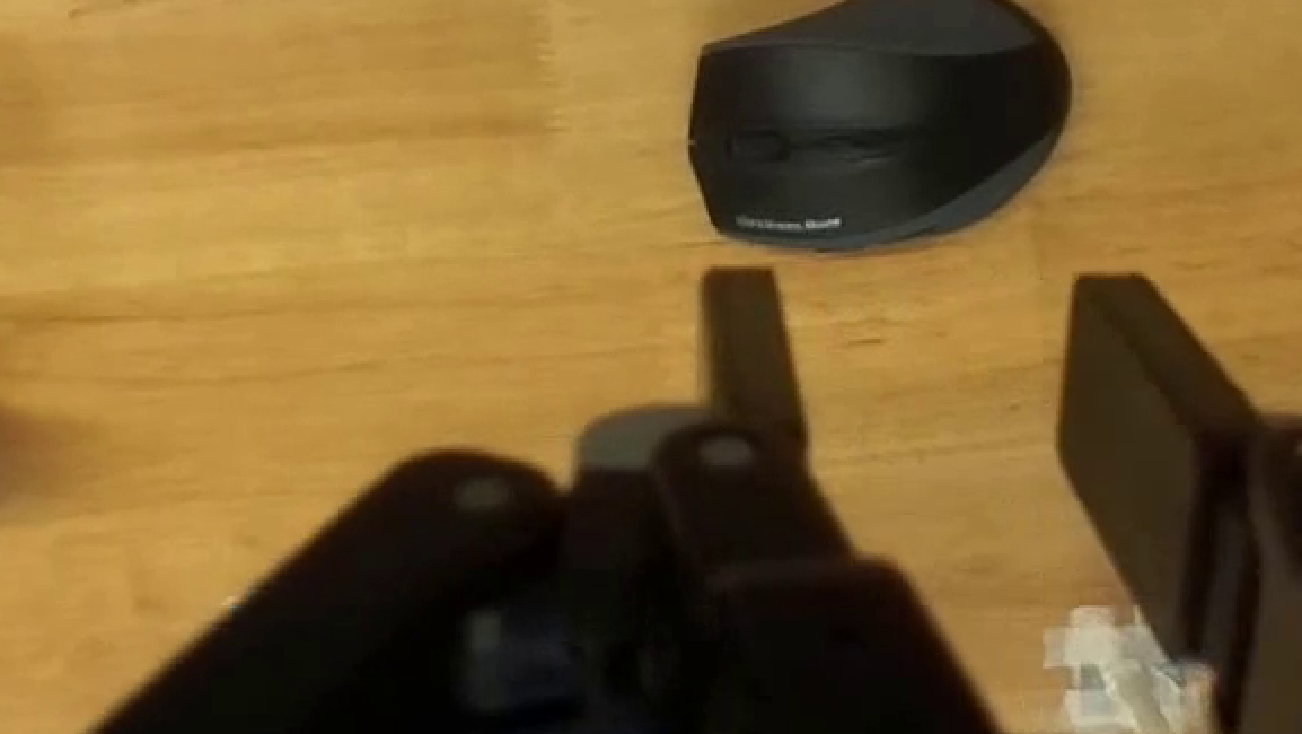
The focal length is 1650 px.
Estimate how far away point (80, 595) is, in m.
0.510
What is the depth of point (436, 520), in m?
0.116
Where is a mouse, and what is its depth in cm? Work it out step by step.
Location: (881, 111)
Edges: (696, 182), (1066, 58)
Size in pixels = sqrt((1066 - 696)**2 + (182 - 58)**2) = 390 px
Real size ~ 10.4 cm
Depth = focal length * real size / size in pixels = 1650 * 10.4 / 390 = 44.0 cm
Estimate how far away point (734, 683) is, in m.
0.097
